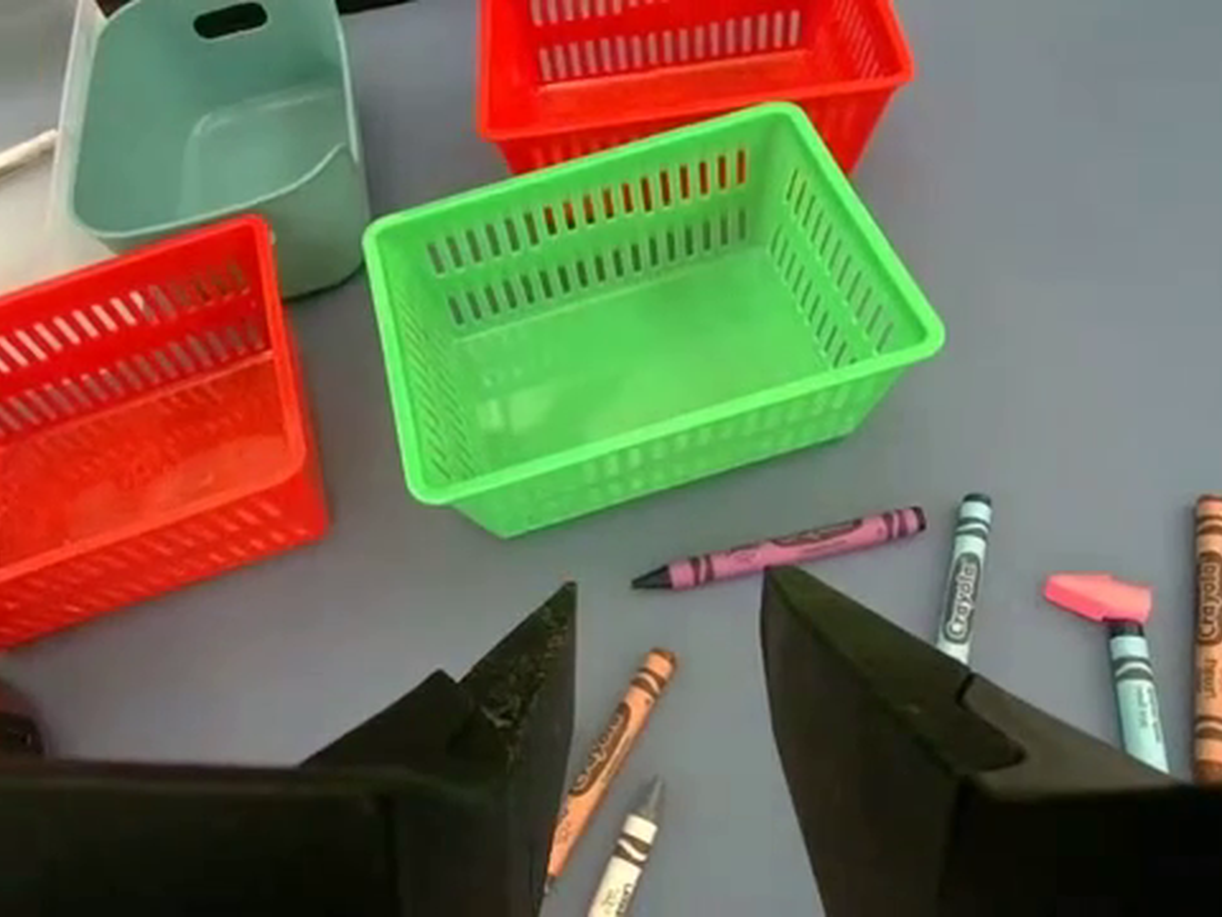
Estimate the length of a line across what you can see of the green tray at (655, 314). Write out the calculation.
Actual size: about 15.0 cm
Edges: (391, 394), (886, 244)
Size in the image = sqrt((886 - 391)^2 + (394 - 244)^2) = 517 px
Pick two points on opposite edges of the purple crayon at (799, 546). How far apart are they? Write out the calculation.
Actual size: about 9.1 cm
Edges: (635, 585), (925, 518)
Size in the image = sqrt((925 - 635)^2 + (585 - 518)^2) = 298 px
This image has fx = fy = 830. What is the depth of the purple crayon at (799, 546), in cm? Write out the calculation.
Depth = focal length * actual size / size in the image = 830 * 9.1 / 298 = 25.3 cm
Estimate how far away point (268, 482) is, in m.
0.229
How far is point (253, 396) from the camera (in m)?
0.312
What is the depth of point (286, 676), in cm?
25.9
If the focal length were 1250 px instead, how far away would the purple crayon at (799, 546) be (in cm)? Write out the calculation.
Depth = focal length * actual size / size in the image = 1250 * 9.1 / 298 = 38.2 cm
